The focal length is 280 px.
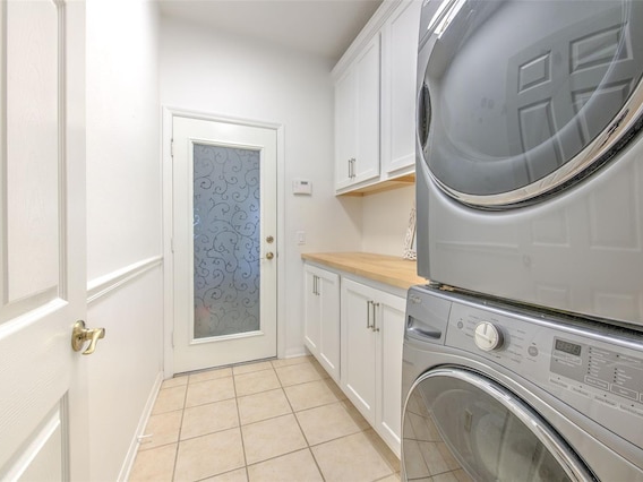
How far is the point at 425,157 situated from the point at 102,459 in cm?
149

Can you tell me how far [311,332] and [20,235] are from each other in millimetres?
1993

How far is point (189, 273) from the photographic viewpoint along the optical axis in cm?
225

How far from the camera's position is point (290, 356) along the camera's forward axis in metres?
2.47

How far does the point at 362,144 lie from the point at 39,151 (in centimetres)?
179

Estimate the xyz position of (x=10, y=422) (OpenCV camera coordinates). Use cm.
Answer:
(-45, 27, 44)

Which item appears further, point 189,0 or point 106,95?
point 189,0

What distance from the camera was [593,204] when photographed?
402 millimetres

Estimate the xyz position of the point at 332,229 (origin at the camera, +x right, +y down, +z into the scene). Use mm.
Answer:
(108, -108, 2594)

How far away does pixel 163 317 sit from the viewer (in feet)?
7.14

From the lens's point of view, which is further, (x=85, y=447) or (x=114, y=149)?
(x=114, y=149)

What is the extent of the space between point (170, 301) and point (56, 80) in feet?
6.21

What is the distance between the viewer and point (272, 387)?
2.01m

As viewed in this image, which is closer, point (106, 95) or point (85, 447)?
point (85, 447)

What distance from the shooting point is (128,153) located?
1378 millimetres

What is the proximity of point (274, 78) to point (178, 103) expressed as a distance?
0.80 meters

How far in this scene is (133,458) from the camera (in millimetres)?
1387

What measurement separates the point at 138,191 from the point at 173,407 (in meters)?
1.34

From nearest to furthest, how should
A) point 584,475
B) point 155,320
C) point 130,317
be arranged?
point 584,475 → point 130,317 → point 155,320

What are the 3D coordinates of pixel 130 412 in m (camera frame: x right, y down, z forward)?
(-0.90, 0.82, 1.39)

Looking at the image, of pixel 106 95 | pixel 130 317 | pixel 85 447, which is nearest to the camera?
pixel 85 447

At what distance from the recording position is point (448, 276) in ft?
2.20

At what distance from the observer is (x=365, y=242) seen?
2.63 metres
